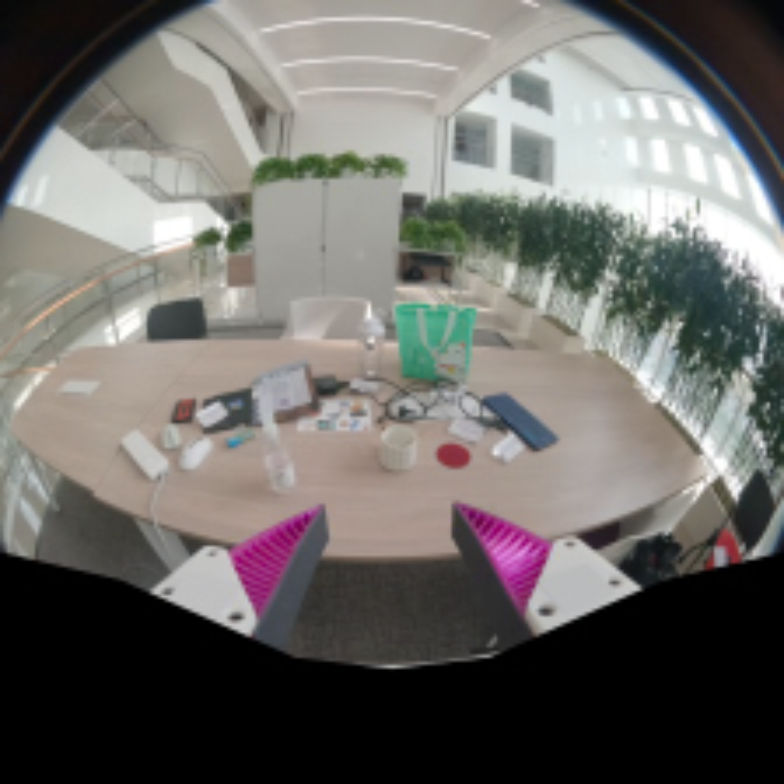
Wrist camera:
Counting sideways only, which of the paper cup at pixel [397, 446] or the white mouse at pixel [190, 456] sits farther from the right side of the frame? the white mouse
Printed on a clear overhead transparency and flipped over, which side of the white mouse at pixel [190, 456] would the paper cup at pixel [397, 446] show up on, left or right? left
